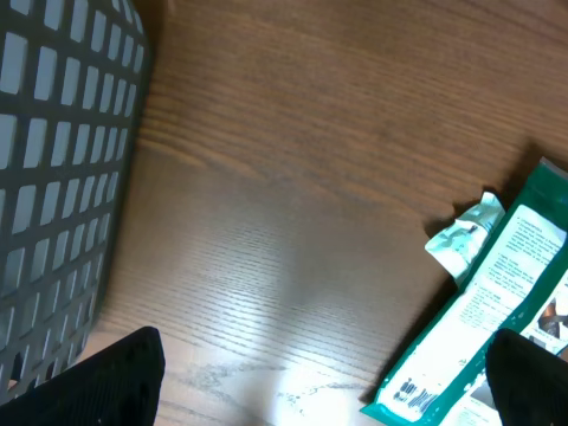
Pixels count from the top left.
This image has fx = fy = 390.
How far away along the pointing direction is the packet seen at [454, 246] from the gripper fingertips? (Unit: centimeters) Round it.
approximately 24 cm
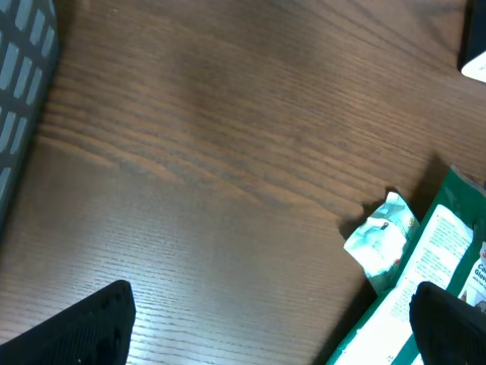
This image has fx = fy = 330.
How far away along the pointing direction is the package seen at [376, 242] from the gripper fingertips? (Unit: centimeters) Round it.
approximately 19 cm
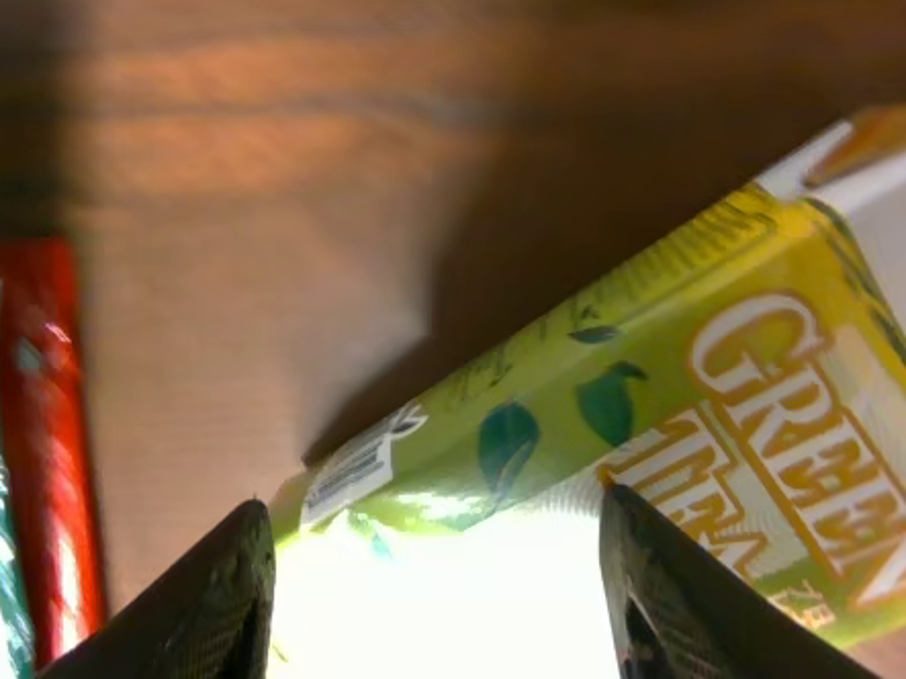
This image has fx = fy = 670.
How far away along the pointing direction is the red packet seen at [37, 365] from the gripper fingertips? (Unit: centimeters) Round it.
approximately 7 cm
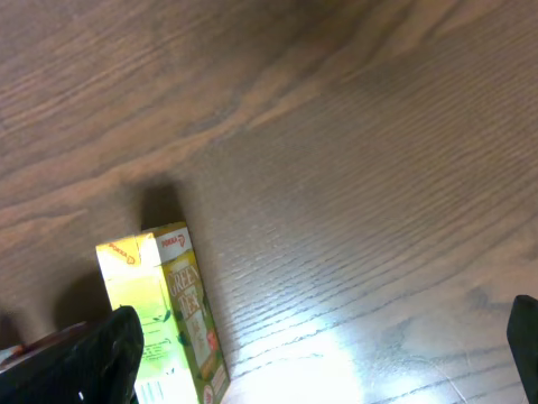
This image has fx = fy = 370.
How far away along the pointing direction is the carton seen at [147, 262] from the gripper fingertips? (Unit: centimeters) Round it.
approximately 11 cm
